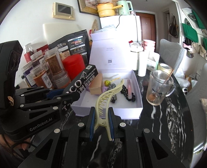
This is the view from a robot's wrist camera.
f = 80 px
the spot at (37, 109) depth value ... 7.3 centimeters
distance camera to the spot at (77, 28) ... 54.6 centimeters
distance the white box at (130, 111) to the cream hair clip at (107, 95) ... 11.0 centimeters
